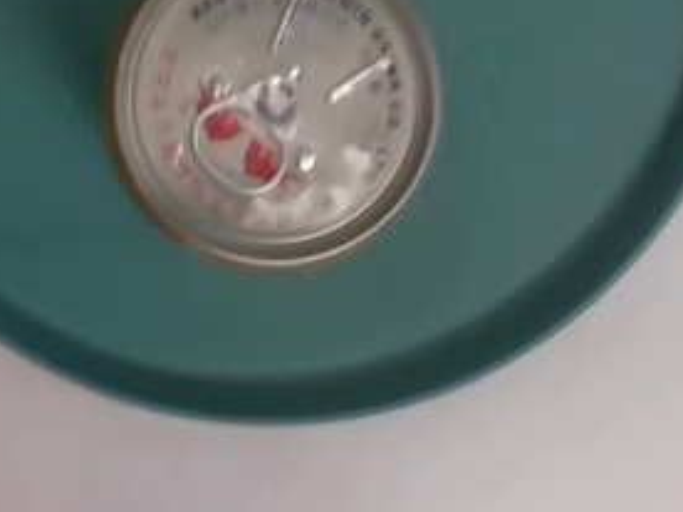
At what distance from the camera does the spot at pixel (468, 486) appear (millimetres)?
375 millimetres

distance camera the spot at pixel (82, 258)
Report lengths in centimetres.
35.6 centimetres

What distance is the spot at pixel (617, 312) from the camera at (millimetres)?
375 millimetres

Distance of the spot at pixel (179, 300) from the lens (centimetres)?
35.9 centimetres

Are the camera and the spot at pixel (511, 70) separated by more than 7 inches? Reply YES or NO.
YES

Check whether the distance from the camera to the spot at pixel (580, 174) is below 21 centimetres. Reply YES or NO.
NO

